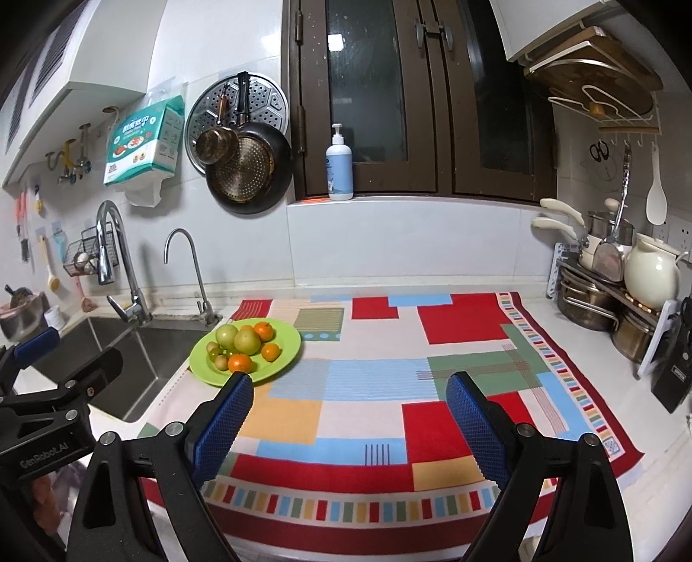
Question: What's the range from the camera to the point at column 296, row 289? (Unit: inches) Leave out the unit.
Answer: 26.5

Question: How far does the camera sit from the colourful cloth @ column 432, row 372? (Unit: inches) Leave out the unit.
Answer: 16.2

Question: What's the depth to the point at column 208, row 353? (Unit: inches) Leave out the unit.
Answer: 17.8

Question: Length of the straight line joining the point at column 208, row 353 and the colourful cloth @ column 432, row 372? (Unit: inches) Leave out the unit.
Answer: 16.1

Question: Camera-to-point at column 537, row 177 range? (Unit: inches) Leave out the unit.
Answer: 22.7

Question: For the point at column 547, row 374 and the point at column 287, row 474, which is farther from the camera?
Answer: point at column 547, row 374

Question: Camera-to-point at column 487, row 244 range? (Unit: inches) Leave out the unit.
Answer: 24.0

